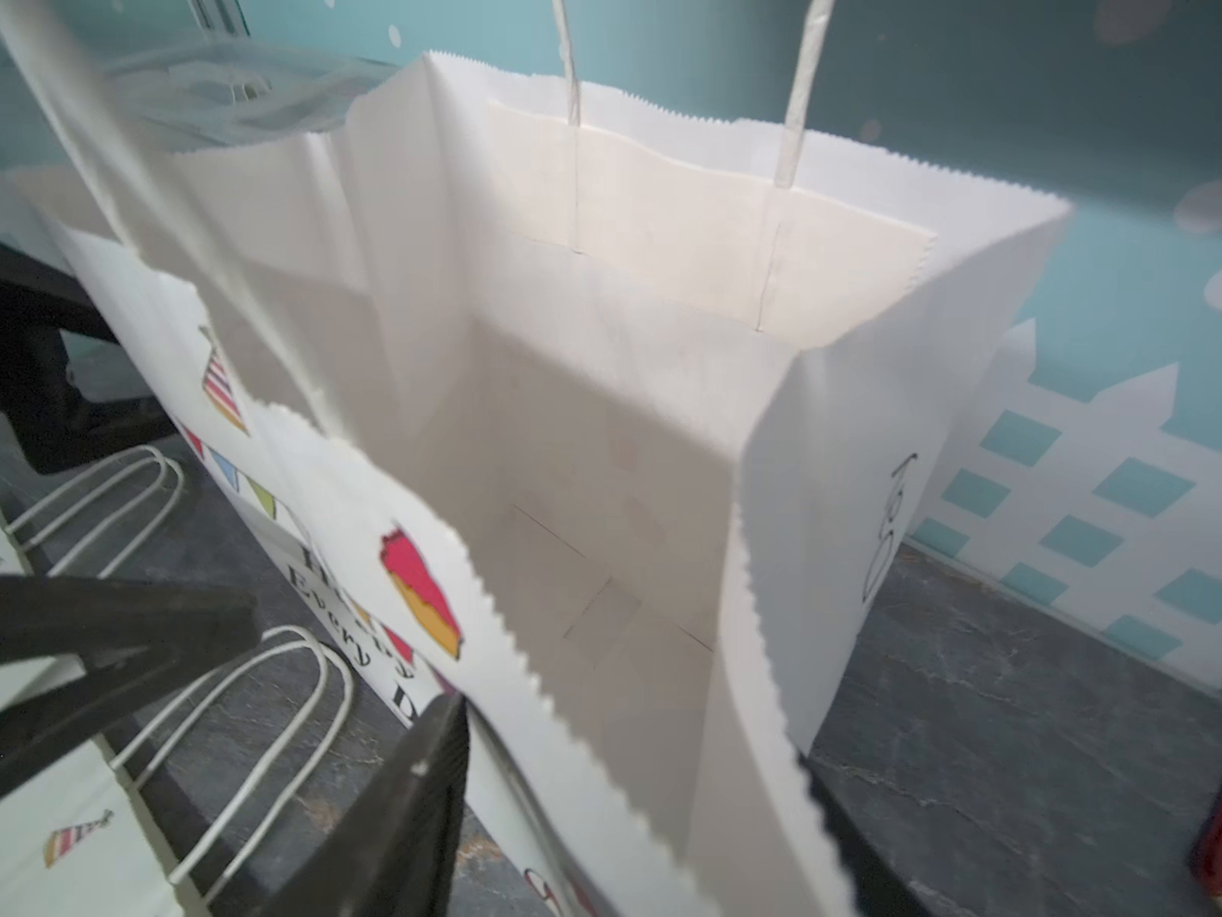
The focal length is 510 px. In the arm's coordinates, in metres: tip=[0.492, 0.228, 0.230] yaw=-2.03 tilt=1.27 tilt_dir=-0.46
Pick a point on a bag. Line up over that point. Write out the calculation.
Bag: at (566, 351)
Going straight down, the gripper lands at: (593, 911)
Offset right in the picture ≈ -0.015 m
Offset up in the picture ≈ 0.158 m
Picture right, in the arm's axes = (cos(yaw), sin(yaw)) = (cos(-2.03), sin(-2.03)) = (-0.443, -0.896)
Picture up, in the arm's axes = (-sin(yaw), cos(yaw)) = (0.896, -0.443)
Move = offset right × picture right + offset up × picture up = -0.015 × (-0.443, -0.896) + 0.158 × (0.896, -0.443) = (0.148, -0.057) m
Goal = tip + move = (0.492, 0.228) + (0.148, -0.057) = (0.640, 0.171) m
Length of the move = √(0.148² + (-0.057)²) = 0.159 m
Lined up before the move (within 0.02 m)? 0.159 ≥ 0.02, so no
